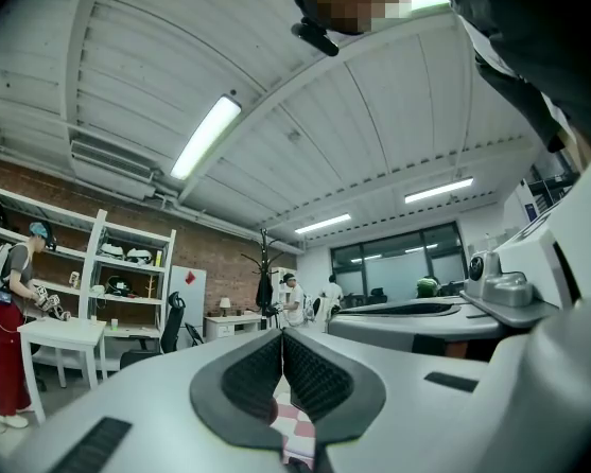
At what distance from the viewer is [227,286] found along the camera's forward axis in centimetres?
303.3

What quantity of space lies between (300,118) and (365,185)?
61.64 inches

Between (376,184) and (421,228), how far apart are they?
2604 millimetres

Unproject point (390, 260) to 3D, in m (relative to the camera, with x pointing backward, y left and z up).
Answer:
(-4.137, -2.673, -0.634)

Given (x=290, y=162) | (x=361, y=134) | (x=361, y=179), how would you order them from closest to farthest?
(x=361, y=134) < (x=290, y=162) < (x=361, y=179)

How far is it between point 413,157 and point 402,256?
9.439 ft

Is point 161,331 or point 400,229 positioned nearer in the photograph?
point 161,331

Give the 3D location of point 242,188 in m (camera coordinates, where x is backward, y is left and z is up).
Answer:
(-2.618, 0.900, 0.841)

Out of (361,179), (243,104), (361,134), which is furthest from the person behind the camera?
(361,179)

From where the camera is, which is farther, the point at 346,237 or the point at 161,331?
the point at 346,237

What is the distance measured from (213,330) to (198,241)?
5.493 feet

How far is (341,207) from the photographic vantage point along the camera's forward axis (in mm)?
3406

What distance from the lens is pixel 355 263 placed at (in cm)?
462.8

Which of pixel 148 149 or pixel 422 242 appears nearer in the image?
pixel 148 149

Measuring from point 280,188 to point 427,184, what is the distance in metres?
2.741

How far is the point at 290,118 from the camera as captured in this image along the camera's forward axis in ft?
5.068

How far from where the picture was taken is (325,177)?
8.157 ft

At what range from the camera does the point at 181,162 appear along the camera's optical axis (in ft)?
4.779

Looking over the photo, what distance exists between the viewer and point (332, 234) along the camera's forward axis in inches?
194.96

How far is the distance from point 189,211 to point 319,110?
2.453 metres

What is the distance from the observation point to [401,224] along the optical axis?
12.850 feet

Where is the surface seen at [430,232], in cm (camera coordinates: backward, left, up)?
(-370.3, -364.9, 15.1)

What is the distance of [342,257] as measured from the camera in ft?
16.103
